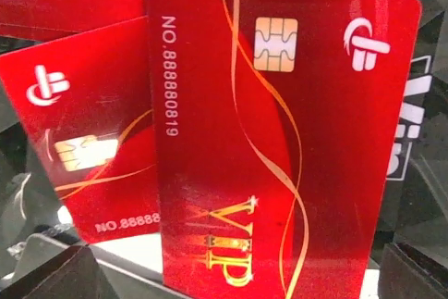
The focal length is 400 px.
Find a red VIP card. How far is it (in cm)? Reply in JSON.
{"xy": [281, 63], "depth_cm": 8.4}
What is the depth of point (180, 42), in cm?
8.4
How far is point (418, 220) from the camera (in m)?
0.098
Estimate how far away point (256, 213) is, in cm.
9.9
